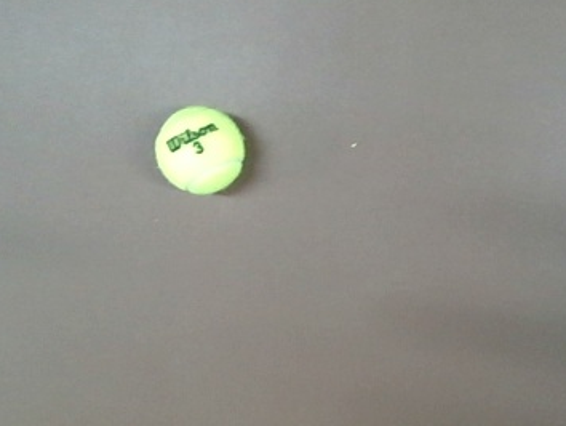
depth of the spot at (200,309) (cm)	56.0
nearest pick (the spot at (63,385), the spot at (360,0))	spot at (360,0)
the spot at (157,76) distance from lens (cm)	53.9
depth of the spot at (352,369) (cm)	54.9
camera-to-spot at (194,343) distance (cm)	56.5
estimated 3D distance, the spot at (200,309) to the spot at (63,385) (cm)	15.4
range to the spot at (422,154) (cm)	51.8
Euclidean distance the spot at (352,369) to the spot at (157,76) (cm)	30.4
